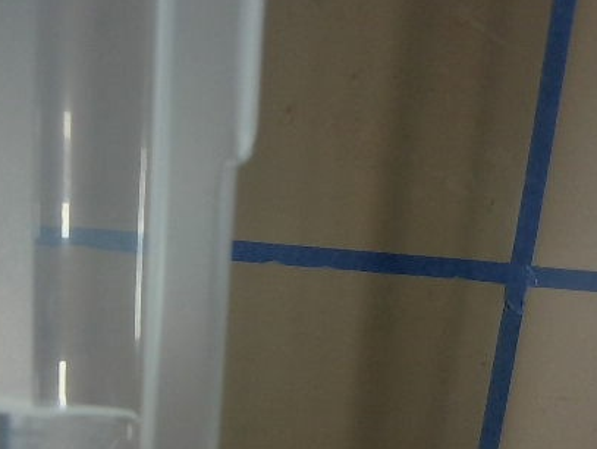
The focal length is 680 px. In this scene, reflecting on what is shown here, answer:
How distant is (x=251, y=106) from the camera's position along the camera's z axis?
0.30 meters

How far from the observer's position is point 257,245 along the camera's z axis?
31.5 centimetres

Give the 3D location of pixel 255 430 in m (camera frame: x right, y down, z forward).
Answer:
(-0.021, 0.102, 0.335)

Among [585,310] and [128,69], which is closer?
[128,69]

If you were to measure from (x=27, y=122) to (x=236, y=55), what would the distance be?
0.10m

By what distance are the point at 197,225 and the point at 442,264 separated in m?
0.12

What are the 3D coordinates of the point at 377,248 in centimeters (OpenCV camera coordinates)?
(3.7, 1.1, 31.7)

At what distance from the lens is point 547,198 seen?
0.31m

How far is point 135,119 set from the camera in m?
0.30

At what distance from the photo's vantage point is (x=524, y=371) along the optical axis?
33.2cm

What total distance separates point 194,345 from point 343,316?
7.3 cm

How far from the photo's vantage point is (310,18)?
295 mm

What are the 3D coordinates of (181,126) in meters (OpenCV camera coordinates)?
(-0.052, -0.043, 0.303)

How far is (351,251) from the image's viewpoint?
317mm

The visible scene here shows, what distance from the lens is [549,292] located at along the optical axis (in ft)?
1.06

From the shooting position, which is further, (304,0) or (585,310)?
(585,310)

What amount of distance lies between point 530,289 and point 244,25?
0.18 m

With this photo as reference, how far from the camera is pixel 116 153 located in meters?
0.30

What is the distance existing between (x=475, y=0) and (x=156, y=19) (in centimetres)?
13.7

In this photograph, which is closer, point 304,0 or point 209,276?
point 304,0

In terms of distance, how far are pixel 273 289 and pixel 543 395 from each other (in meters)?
0.14
